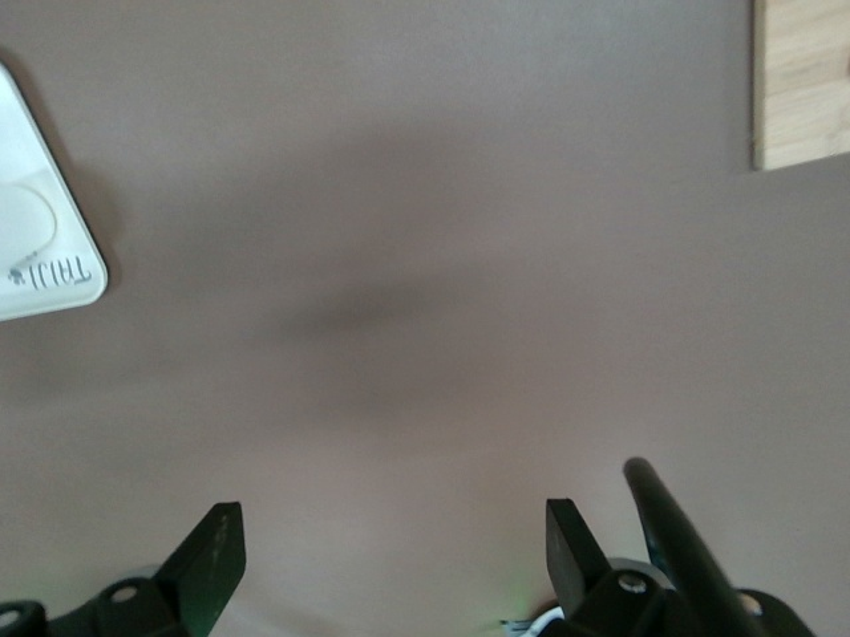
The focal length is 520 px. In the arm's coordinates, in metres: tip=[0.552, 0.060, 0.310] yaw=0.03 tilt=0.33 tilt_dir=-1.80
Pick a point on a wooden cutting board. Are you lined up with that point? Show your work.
Wooden cutting board: pixel (801, 92)
Going straight down, the gripper lands at: (441, 238)
Error right in the picture ≈ 0.262 m
Error up in the picture ≈ 0.116 m
Picture right, in the arm's axes = (cos(yaw), sin(yaw)) = (cos(0.03), sin(0.03)) = (1.000, 0.030)
Picture up, in the arm's axes = (-sin(yaw), cos(yaw)) = (-0.030, 1.000)
Move = error right × picture right + error up × picture up = 0.262 × (1.000, 0.030) + 0.116 × (-0.030, 1.000) = (0.259, 0.124) m
Target = tip + move = (0.552, 0.060) + (0.259, 0.124) = (0.811, 0.184) m
Distance to move = √(0.259² + 0.124²) = 0.287 m
Lined up (within 0.02 m)? 0.287 ≥ 0.02, so no
